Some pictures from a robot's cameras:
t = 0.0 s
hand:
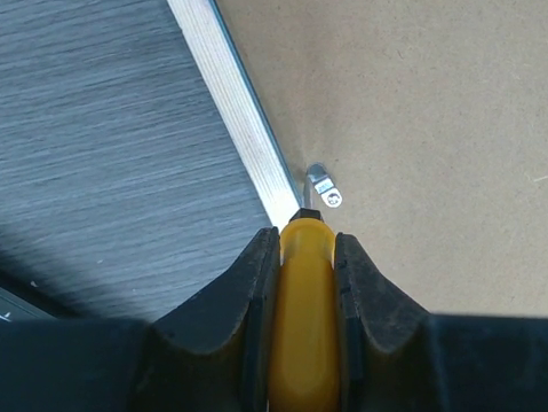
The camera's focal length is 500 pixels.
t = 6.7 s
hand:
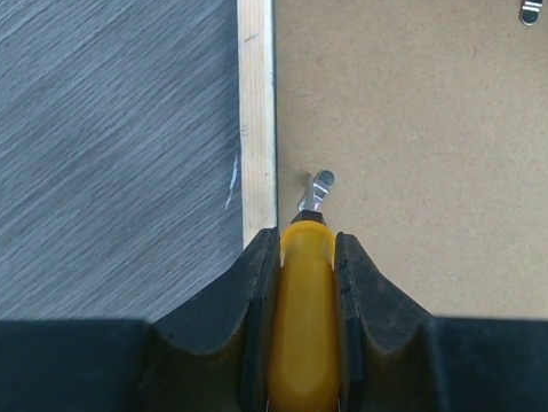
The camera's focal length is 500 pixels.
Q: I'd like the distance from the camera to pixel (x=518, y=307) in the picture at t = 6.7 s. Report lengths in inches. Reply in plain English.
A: It's 9.0 in away.
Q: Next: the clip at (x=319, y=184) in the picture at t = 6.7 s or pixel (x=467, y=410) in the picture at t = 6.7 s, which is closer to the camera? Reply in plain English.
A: That's pixel (x=467, y=410) in the picture at t = 6.7 s.
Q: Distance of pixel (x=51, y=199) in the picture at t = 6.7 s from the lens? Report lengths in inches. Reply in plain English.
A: The camera is 9.4 in from pixel (x=51, y=199) in the picture at t = 6.7 s.
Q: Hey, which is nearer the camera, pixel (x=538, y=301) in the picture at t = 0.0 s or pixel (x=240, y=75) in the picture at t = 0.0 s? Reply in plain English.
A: Pixel (x=240, y=75) in the picture at t = 0.0 s is closer to the camera.
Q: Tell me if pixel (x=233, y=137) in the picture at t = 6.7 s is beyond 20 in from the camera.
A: no
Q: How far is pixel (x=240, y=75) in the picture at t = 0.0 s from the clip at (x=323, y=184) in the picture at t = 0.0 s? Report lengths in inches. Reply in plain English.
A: I get 2.3 in.
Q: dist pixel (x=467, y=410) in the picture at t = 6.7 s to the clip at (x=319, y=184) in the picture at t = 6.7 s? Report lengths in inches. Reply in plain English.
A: roughly 7.7 in
